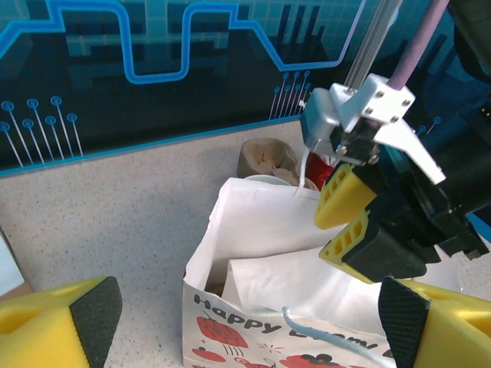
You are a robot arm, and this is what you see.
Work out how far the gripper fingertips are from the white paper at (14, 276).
approx 16.8 inches
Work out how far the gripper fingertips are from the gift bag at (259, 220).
approx 9.0 inches
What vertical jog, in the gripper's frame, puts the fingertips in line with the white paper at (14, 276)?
8.2 inches down
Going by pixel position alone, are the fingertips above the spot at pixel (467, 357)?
yes
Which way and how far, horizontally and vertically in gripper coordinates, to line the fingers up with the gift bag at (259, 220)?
0.4 inches right / 4.3 inches down
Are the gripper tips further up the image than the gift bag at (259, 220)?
no
